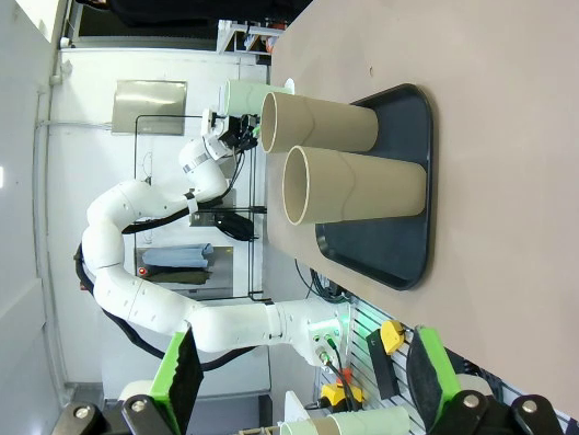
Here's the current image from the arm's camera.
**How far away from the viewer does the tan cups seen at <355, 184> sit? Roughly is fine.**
411 mm.

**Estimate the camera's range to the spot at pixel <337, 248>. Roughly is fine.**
693 mm.

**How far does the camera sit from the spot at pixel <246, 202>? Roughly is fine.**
4219 mm.

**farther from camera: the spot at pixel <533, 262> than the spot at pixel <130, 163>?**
No.

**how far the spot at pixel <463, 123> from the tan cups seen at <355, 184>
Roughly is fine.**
137 mm.

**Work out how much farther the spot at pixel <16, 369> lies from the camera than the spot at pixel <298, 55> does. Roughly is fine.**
1922 mm.

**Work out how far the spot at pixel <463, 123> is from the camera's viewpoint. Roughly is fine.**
393 mm.

